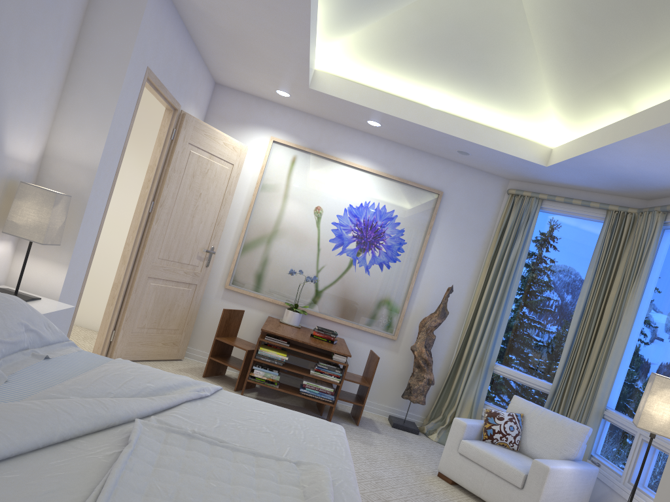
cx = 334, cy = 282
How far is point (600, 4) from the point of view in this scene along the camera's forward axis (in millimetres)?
3242

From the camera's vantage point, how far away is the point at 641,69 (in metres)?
3.34

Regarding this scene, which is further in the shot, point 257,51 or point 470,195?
point 470,195

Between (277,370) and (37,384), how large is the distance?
2.54m

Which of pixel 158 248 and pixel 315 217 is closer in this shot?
pixel 158 248

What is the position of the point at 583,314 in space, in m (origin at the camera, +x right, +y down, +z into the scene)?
(2.07, 0.27, 4.83)

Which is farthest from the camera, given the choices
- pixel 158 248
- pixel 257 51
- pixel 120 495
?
pixel 158 248

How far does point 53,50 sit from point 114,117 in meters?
0.43

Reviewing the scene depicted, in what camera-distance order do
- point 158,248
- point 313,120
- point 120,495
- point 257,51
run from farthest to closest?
1. point 313,120
2. point 158,248
3. point 257,51
4. point 120,495

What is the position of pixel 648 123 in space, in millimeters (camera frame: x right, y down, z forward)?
(1778, -903, 3291)

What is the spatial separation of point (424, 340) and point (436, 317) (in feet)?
0.79

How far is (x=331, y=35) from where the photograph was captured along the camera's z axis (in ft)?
13.8

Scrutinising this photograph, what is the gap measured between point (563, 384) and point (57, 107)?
420 cm

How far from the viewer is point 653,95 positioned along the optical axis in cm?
342

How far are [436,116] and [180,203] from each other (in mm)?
2157

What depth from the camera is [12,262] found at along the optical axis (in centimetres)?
323

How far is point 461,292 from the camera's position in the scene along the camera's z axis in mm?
5502

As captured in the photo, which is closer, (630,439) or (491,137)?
(630,439)

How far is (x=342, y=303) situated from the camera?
544cm

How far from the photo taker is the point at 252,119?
17.5 feet

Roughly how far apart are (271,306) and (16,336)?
3158 millimetres

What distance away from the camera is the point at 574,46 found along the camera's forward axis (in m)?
3.69

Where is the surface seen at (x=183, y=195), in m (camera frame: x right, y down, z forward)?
(-1.22, -0.70, 4.66)
